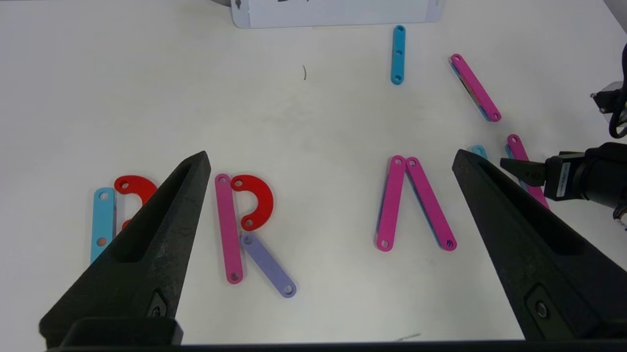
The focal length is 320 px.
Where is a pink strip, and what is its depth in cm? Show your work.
Pixel: (432, 208)
Endpoints: (408, 157), (451, 250)
Apparent size = sqrt((451 - 408)**2 + (250 - 157)**2) = 102 px
Real size ~ 13.1 cm
Distance = focal length * real size / apparent size = 320 * 13.1 / 102 = 41.1 cm
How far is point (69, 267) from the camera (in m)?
0.328
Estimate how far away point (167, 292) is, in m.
0.084
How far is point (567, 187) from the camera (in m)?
0.368
